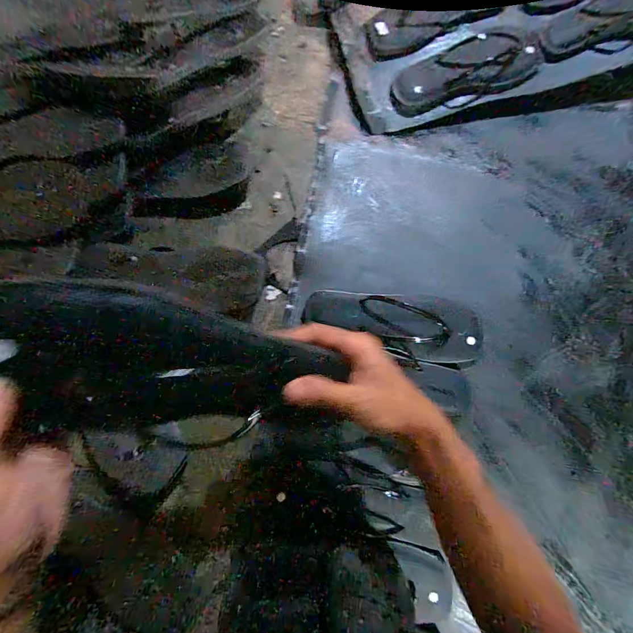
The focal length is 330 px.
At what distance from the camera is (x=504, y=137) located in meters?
0.548

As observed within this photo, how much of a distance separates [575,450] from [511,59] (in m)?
0.598

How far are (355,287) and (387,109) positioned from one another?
0.312 m

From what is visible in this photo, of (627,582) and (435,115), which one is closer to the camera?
(627,582)

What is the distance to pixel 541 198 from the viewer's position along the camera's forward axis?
0.533 m

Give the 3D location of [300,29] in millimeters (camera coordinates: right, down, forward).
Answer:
(-30, -526, 608)

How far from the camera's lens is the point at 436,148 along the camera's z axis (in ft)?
1.856

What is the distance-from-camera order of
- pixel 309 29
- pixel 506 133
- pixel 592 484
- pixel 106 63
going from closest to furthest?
pixel 592 484 → pixel 106 63 → pixel 506 133 → pixel 309 29

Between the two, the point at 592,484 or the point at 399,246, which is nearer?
the point at 592,484

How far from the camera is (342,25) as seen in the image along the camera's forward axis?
59.0 centimetres

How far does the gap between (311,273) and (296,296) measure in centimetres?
4.4

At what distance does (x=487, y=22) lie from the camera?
54.1 centimetres

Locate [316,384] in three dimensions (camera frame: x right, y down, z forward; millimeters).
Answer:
(0, 52, 256)

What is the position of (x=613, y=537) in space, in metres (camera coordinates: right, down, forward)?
(0.291, 0.217, 0.325)

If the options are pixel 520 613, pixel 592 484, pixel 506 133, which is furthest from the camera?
pixel 506 133

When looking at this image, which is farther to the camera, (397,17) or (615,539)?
(397,17)

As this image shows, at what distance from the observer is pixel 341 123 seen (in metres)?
0.567

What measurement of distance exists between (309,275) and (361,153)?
0.761 feet

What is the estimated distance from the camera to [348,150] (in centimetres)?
55.8

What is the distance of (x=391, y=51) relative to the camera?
558 mm

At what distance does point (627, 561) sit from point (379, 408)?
29.1 cm

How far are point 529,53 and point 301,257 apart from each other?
20.01 inches

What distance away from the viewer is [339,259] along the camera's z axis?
526 mm
